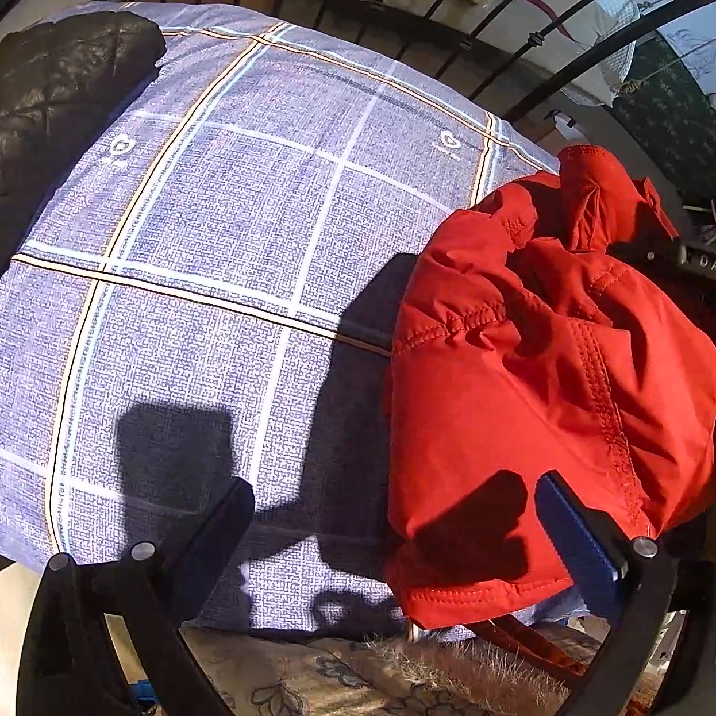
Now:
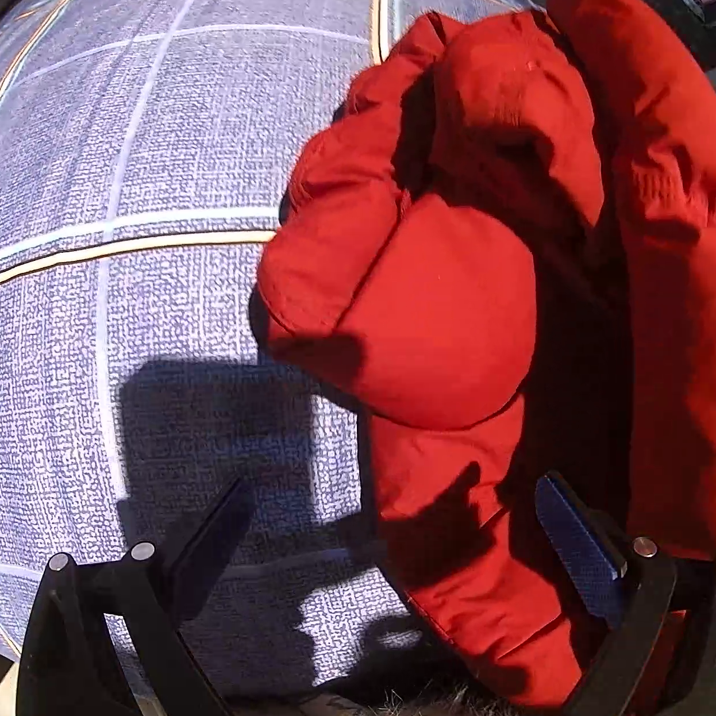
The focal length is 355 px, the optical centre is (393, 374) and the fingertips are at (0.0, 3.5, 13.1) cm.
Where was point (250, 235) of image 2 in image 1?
[381, 350]
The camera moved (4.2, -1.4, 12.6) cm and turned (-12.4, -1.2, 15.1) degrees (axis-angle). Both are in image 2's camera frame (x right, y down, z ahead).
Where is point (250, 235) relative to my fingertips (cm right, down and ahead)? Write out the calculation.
Match in image 1: (381, 350)
Lens distortion: too large to triangulate
Estimated depth: about 13.6 cm
Right of the camera: about -6.2 cm
Down from the camera: about -6.0 cm
Offset = (right, down, depth) - fingertips = (-6.2, -6.0, 13.6) - (0.0, 3.5, 13.1) = (-6.2, -9.5, 0.5) cm
Between the fingers? no
